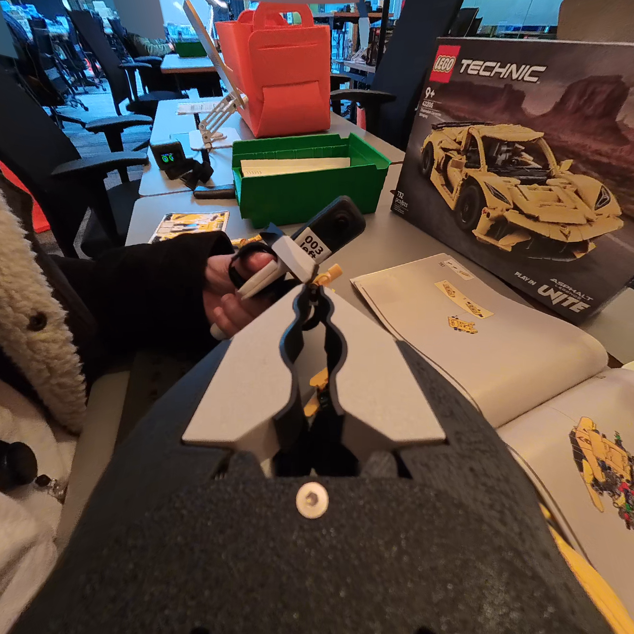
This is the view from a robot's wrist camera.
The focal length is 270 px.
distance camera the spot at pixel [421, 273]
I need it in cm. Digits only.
43.2
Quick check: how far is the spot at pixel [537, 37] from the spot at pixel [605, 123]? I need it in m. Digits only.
4.596
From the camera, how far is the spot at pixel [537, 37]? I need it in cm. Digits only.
301.6
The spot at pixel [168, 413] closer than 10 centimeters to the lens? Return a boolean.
true
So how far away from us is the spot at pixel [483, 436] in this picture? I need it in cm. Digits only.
6.4
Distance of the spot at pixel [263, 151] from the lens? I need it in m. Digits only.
0.603
